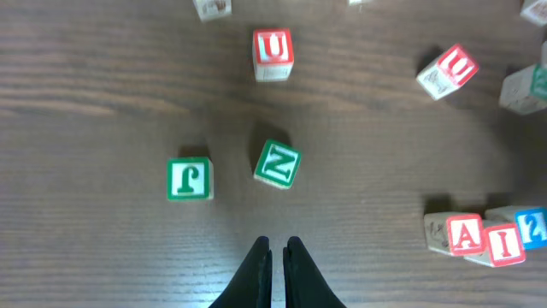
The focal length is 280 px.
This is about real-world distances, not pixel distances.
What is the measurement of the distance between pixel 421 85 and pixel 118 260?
306mm

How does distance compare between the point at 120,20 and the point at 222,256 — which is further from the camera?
the point at 120,20

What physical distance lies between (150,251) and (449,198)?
0.262 meters

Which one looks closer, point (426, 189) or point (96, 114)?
point (96, 114)

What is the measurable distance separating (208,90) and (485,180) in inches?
10.59

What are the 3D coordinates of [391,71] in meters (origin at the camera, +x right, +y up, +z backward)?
(0.111, 0.080, -0.265)

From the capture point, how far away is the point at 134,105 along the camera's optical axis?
0.234 m

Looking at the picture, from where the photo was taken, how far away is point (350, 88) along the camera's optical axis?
0.258 m

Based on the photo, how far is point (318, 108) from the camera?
0.251 m

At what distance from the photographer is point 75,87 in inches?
9.07

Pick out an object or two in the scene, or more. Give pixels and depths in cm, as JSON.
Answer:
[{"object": "cube", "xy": [466, 235], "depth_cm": 21.7}]

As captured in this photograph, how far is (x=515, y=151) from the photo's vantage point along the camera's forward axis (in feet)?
0.876

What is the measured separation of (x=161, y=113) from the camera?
23.5cm

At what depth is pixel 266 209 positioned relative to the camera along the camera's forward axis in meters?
0.233

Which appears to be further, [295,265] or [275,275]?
[275,275]

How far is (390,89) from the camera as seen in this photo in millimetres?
262

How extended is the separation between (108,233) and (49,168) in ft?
0.229

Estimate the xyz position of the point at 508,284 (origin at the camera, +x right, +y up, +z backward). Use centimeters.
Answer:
(20.9, -11.6, -24.6)
